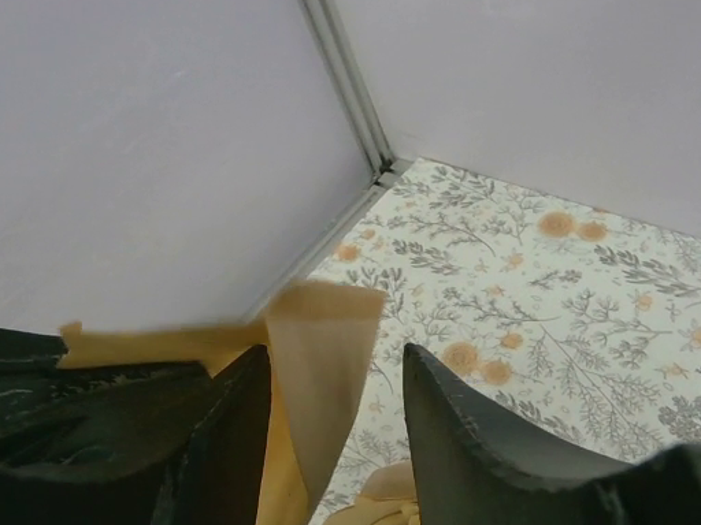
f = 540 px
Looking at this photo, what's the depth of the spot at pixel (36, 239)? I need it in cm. Approximately 53.7 cm
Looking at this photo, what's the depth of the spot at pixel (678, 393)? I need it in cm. Approximately 46.6 cm
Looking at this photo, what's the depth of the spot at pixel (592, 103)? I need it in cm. Approximately 52.2 cm
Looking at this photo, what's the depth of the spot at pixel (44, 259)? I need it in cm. Approximately 54.9 cm
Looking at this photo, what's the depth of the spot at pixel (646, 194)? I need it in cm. Approximately 56.0 cm
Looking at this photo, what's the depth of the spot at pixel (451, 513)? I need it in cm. Approximately 8.6 cm
